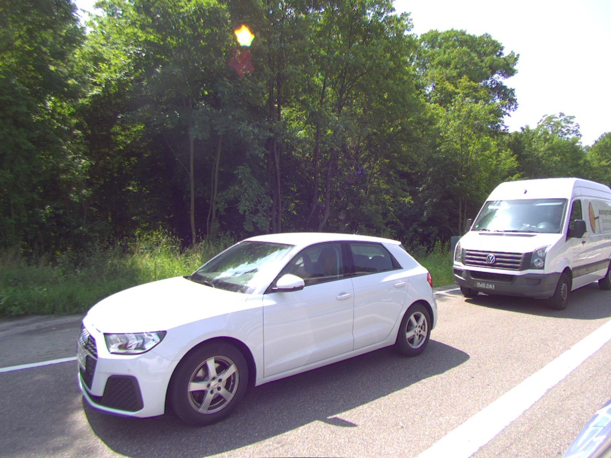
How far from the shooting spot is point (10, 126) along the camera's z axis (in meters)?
8.95

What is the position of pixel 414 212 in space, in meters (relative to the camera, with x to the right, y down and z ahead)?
(8.13, -1.20, 28.31)

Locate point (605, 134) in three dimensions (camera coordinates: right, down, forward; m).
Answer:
(42.29, -12.84, 53.29)

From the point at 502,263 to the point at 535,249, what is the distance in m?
0.61

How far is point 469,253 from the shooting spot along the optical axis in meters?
7.60

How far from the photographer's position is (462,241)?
8.00 meters

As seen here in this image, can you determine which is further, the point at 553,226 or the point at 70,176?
the point at 70,176

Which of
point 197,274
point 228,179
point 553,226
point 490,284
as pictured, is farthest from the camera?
point 228,179

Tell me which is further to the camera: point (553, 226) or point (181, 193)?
point (181, 193)

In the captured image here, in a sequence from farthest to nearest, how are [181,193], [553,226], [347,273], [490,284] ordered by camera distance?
[181,193] → [553,226] → [490,284] → [347,273]

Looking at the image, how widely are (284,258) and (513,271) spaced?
5322mm

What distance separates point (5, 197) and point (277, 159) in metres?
11.4

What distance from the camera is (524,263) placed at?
6788 mm

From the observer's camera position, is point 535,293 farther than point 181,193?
No

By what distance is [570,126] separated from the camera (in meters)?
60.1

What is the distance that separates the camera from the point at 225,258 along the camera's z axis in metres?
4.41

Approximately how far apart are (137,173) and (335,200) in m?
10.3

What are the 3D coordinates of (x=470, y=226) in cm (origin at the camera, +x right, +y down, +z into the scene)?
(380, -5, 874)

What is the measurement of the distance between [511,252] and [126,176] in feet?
49.0

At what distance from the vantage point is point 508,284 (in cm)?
683

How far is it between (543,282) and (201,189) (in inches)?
463

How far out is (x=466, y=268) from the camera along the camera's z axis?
7.62 metres

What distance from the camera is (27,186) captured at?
408 inches
